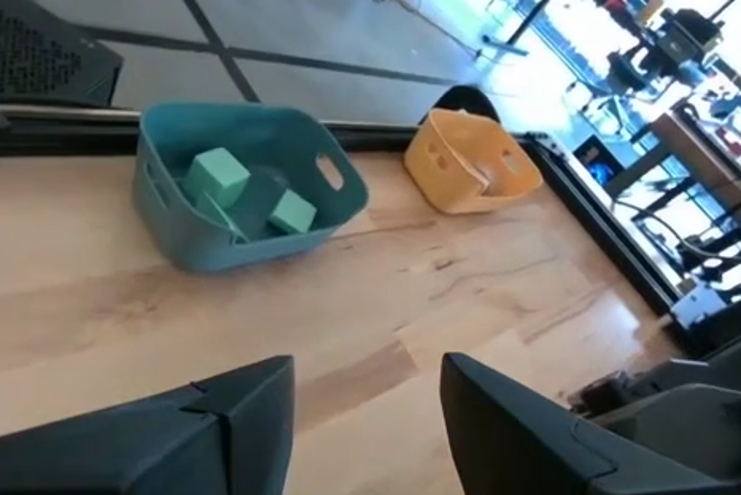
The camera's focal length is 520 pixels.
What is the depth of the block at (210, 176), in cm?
35.3
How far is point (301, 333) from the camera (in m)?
0.352
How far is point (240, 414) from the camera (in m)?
0.073
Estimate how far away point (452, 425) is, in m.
0.097
